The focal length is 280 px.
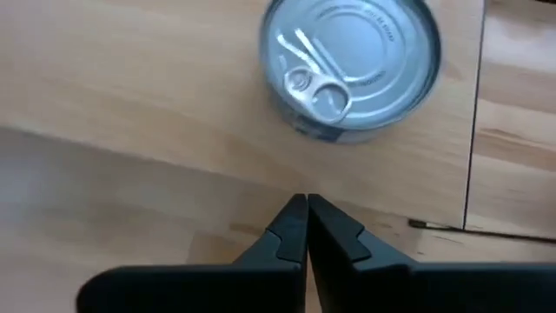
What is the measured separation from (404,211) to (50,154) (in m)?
0.238

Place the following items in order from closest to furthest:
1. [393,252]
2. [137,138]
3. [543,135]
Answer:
[393,252] < [137,138] < [543,135]

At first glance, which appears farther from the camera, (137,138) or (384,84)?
(137,138)

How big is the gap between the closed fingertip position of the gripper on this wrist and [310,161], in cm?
4.9

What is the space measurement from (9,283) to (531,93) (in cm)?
39.6

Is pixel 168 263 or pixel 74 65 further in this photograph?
pixel 168 263

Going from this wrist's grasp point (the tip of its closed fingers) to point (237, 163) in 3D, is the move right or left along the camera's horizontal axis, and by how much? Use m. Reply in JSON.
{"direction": "left", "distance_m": 0.035}

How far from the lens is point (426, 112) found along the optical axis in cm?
16.3

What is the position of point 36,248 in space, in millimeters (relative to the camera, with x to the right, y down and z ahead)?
(-164, 61, 186)

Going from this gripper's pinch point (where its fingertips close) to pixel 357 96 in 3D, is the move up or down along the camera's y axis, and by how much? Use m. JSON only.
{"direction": "up", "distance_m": 0.044}

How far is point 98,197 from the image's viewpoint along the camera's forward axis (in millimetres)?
193

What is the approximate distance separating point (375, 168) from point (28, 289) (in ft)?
0.763

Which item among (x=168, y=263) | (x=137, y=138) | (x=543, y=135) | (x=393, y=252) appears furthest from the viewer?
(x=543, y=135)

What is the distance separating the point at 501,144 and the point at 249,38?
0.198 metres

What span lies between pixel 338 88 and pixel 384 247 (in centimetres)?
7.1

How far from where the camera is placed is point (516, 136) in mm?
210

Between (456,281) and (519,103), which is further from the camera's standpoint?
(519,103)

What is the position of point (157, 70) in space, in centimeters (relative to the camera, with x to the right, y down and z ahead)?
(-7.2, -5.0, 16.2)

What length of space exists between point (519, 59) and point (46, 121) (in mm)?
333

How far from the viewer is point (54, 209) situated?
19.1 centimetres

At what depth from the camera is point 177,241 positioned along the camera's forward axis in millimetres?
189

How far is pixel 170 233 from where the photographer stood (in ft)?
0.624

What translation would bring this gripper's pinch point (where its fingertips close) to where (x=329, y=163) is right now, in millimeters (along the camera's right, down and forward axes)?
(16, -15, 46)

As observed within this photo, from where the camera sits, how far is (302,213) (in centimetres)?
8.5

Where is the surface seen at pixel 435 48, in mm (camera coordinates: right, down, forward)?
(69, -49, 126)

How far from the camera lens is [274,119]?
0.517 feet

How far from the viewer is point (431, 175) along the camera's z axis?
0.157m
